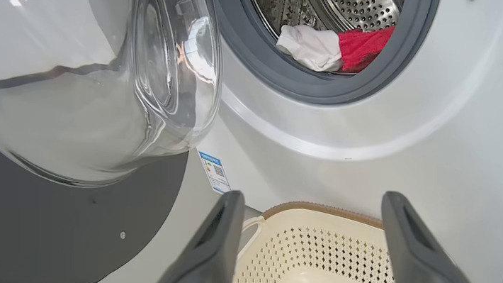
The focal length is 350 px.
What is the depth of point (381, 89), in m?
0.43
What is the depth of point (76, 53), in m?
0.24
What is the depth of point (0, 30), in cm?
20.3
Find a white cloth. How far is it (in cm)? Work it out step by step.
Pixel: (309, 45)
Edge pixels: (277, 41), (340, 54)
Apparent span = √((340 - 277)² + (54 - 41)²) = 64 px
Real span ≈ 10.3 cm
Depth = focal length · real span / apparent span = 350 · 10.3 / 64 = 56.3 cm
